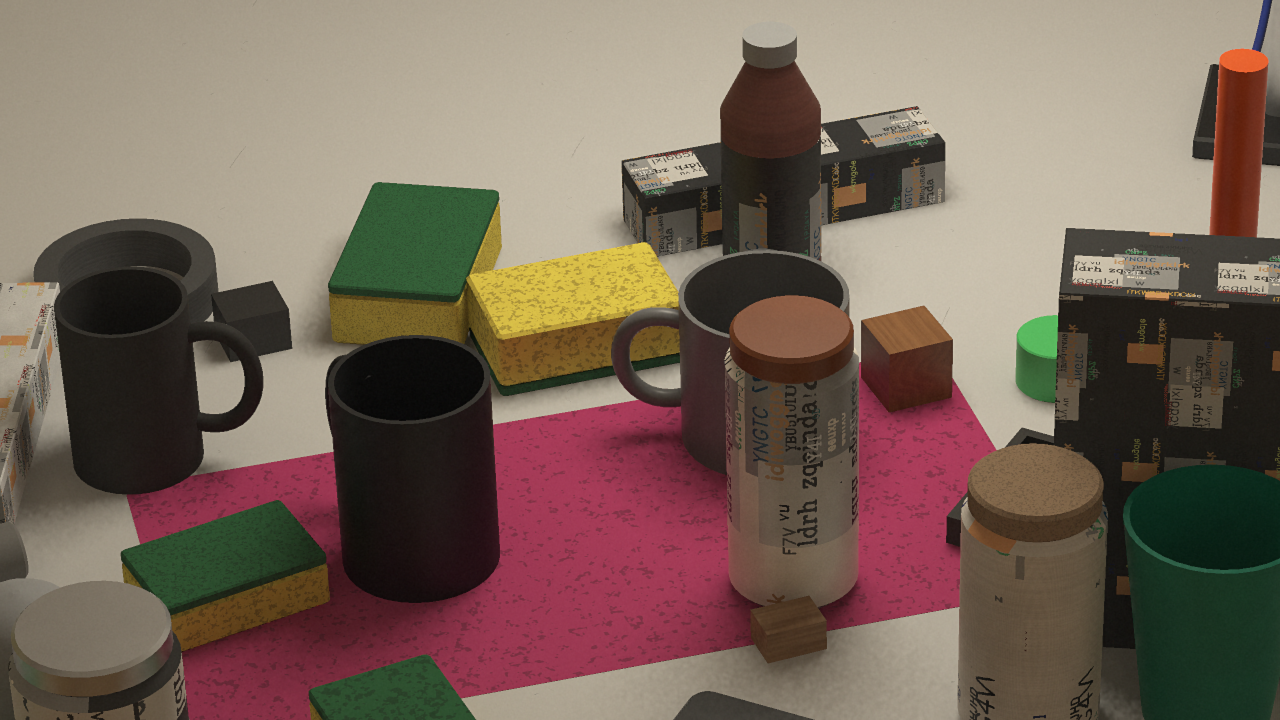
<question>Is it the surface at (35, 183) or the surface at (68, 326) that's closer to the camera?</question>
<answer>The surface at (68, 326).</answer>
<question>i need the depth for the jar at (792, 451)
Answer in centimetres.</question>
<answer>Roughly 199 cm.</answer>
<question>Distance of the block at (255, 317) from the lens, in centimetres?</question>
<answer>Roughly 225 cm.</answer>
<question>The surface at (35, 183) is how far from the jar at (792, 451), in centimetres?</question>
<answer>Roughly 64 cm.</answer>
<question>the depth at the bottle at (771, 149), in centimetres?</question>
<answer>Roughly 224 cm.</answer>
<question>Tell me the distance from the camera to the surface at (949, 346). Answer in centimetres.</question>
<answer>Roughly 219 cm.</answer>
